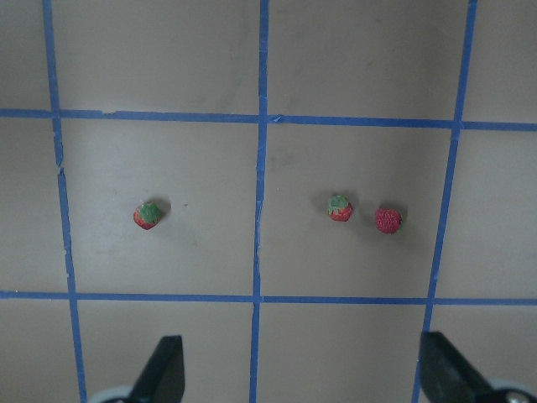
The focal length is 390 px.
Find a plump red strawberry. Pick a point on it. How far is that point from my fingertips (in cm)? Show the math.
Where the fingertips would meet: at (299, 343), depth ≈ 16.0 cm
Plump red strawberry: at (388, 218), depth ≈ 47.6 cm
Forward = object depth - fingertip depth = 47.6 - 16.0 = 31.6 cm
Right of the fingertips ≈ 13.3 cm
Down from the fingertips ≈ -3.8 cm
Distance = √(forward² + right² + down²) = √(31.6² + 13.3² + (-3.8)²) = 34.5 cm
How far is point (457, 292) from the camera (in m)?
0.531
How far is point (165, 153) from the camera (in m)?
0.474
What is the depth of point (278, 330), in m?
0.537
